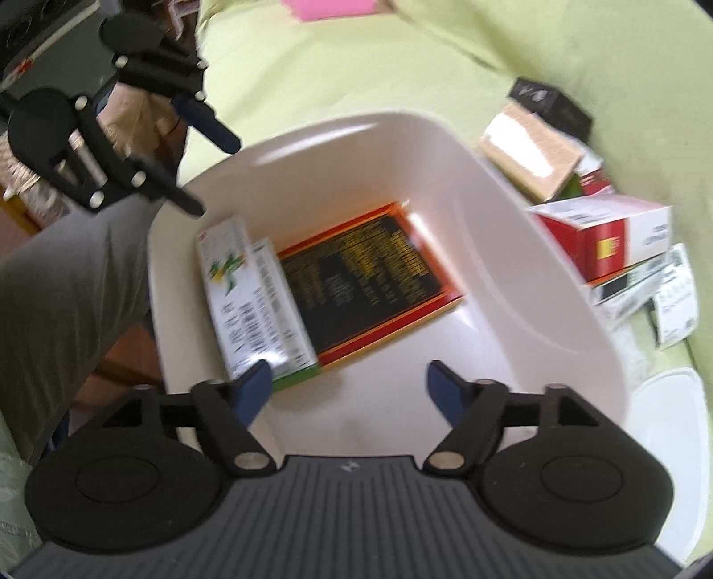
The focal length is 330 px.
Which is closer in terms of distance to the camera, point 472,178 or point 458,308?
point 472,178

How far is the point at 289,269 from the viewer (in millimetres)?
284

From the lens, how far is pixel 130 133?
1.821 ft

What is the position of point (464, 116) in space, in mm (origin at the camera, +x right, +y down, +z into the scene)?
(171, -250, 430)

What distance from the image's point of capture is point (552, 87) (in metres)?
0.320

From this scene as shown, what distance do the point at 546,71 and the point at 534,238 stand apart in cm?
41.9

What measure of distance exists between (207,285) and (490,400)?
0.651ft

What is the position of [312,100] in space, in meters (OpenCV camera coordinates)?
(-0.057, -0.280, 0.452)

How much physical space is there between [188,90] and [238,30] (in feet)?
2.420

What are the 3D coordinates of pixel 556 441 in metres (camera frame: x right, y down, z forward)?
(0.044, 0.034, 0.055)

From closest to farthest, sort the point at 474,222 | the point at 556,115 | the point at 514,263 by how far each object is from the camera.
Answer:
the point at 514,263, the point at 474,222, the point at 556,115

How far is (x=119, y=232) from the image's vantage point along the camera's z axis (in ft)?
0.892

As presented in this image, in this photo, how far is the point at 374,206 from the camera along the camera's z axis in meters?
0.307

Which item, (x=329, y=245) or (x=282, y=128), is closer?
(x=329, y=245)

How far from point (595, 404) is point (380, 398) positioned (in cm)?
15.9

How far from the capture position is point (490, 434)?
0.218ft

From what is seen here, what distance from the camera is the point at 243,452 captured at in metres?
0.059

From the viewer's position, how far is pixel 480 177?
0.701ft

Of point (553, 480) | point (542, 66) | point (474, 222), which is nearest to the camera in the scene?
point (553, 480)

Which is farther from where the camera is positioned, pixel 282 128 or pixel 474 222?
pixel 282 128

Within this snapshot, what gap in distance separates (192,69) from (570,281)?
27.5cm

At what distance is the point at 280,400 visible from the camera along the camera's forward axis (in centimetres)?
24.9

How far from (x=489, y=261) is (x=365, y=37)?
2.011 ft
